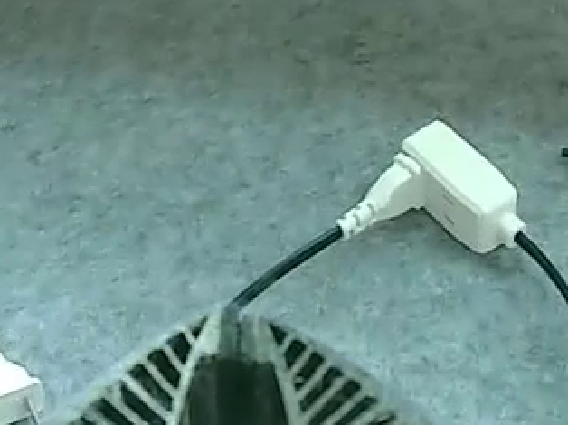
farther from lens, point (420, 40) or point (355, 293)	Point (420, 40).
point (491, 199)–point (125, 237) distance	16cm.
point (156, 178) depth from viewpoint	39cm.
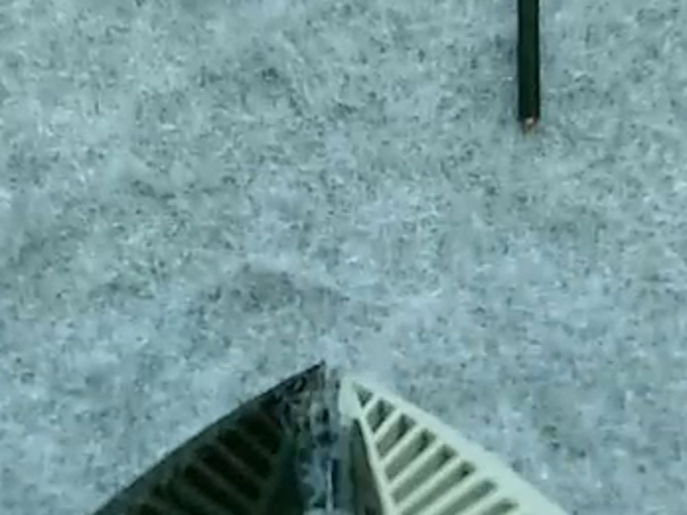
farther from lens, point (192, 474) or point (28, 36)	Point (28, 36).
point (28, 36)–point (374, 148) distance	6cm.
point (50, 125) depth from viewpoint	15cm.
